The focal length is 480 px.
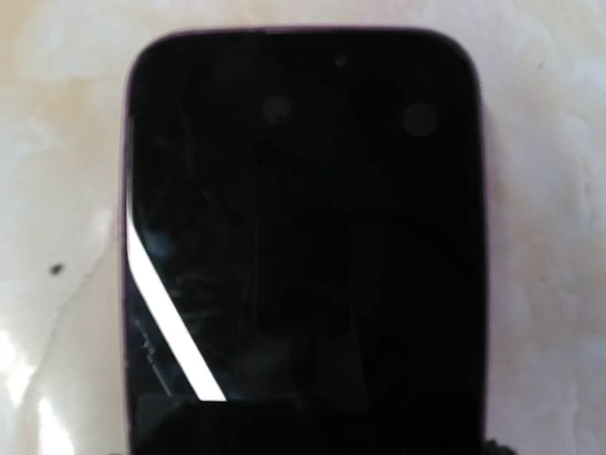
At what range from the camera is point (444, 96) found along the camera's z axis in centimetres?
8.9

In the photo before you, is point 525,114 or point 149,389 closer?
point 149,389

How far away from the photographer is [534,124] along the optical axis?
0.400 ft

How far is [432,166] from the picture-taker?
89 mm

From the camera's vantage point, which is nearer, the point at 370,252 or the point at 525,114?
the point at 370,252

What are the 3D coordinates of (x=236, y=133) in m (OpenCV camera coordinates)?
(-0.012, -0.018, 0.089)

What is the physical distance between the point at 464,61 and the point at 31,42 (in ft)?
0.31

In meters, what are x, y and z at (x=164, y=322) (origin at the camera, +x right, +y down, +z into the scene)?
(-0.025, 0.018, 0.088)

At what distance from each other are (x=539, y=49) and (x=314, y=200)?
0.09 m

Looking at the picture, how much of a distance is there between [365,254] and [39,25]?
0.09 metres

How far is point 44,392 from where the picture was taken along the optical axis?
0.10m

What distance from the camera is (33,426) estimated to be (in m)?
0.09

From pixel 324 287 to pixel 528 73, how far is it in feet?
0.28

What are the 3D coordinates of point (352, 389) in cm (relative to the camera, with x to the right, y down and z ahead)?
(1.0, 3.0, 8.7)

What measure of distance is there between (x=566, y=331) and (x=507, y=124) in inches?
2.30

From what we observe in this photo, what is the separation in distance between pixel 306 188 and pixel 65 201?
53mm

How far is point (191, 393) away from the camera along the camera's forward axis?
0.284 feet

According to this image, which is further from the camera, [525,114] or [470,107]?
[525,114]

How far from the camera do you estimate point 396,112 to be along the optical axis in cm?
8.9

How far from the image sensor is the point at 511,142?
12.0cm

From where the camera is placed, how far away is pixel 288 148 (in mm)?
89
